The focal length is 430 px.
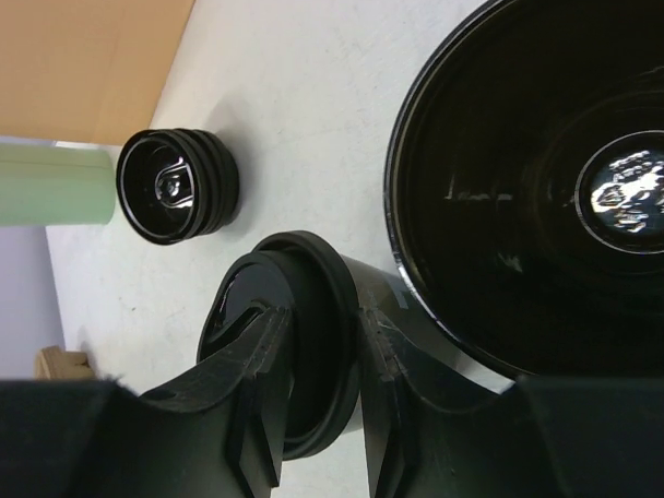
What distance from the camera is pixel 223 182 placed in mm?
335

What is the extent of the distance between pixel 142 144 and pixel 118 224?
284mm

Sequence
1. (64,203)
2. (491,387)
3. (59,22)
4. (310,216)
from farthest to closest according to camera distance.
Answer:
(64,203), (59,22), (310,216), (491,387)

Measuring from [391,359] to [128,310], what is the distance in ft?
1.814

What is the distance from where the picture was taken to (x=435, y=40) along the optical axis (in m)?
0.225

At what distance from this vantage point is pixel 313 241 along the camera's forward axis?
0.155 meters

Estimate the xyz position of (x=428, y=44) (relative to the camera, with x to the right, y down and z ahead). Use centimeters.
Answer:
(5.2, -10.9, 22.7)

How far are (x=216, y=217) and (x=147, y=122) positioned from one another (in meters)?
0.210

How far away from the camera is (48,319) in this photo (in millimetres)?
851

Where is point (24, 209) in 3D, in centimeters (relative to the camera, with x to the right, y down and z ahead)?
(-37.1, -4.8, 50.9)

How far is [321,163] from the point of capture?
290 mm

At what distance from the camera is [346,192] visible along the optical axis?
0.275m

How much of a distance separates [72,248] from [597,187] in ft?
2.648

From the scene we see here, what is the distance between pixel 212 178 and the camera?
0.325 m

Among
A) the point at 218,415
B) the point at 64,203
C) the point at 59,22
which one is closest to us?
the point at 218,415

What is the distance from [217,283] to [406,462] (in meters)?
0.346

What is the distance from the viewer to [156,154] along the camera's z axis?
342 millimetres

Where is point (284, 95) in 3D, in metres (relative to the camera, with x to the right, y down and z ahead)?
(-0.035, -0.112, 0.313)

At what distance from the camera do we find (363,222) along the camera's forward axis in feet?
0.875

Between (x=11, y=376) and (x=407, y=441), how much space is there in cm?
95.6

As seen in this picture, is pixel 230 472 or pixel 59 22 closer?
pixel 230 472

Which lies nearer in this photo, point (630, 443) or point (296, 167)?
point (630, 443)

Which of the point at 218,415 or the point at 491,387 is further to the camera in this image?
the point at 491,387
